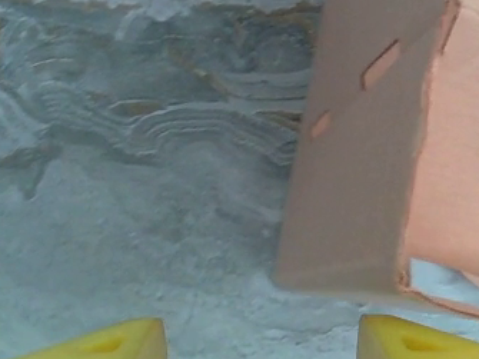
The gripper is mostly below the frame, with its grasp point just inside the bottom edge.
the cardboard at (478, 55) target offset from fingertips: right 4 centimetres, then up 4 centimetres, then forward 2 centimetres
